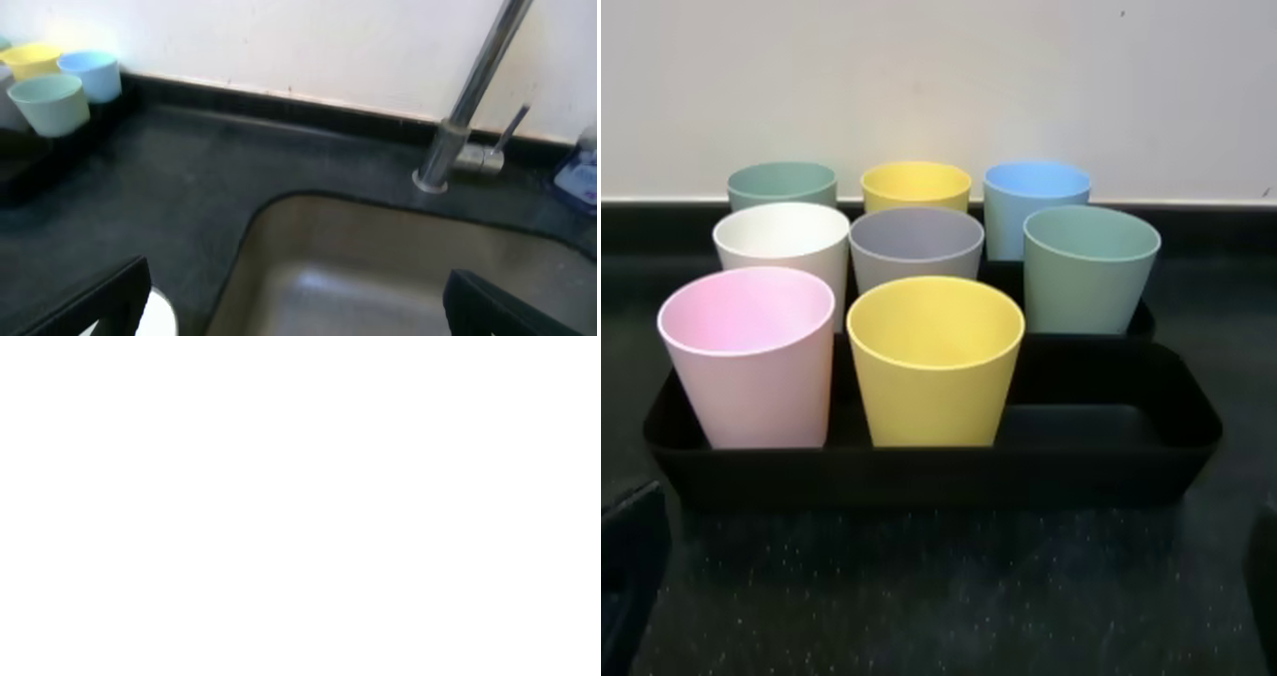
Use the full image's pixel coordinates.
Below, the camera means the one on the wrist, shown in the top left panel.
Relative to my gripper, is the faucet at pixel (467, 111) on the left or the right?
Right.

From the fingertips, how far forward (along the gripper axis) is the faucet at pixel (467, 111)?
About 10.8 inches.

